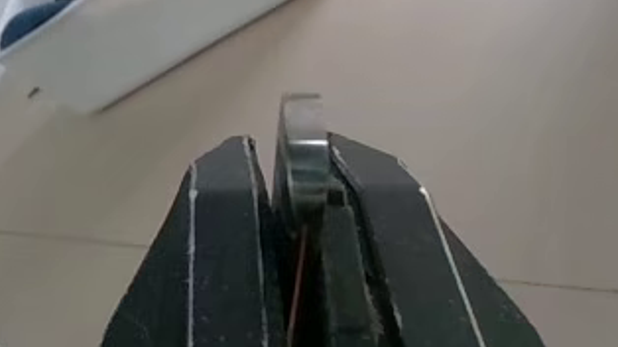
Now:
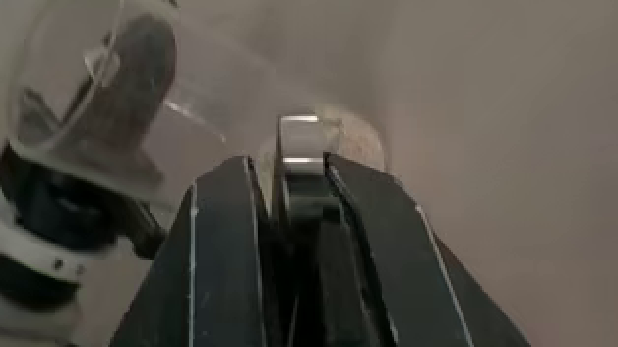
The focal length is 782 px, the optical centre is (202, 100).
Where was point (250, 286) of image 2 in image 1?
on the gripper
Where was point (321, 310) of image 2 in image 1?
on the gripper
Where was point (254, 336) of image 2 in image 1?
on the gripper
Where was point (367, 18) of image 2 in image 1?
out of view
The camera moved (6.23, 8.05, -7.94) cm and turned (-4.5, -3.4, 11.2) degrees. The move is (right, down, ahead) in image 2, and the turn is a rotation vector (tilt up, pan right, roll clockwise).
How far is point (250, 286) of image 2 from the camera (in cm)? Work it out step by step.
In image 1: it moves with the camera, so can't triangulate
Depth by eye ≈ 6.7 cm
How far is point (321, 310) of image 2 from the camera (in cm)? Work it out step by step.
In image 1: it moves with the camera, so can't triangulate
Depth by eye ≈ 6.6 cm
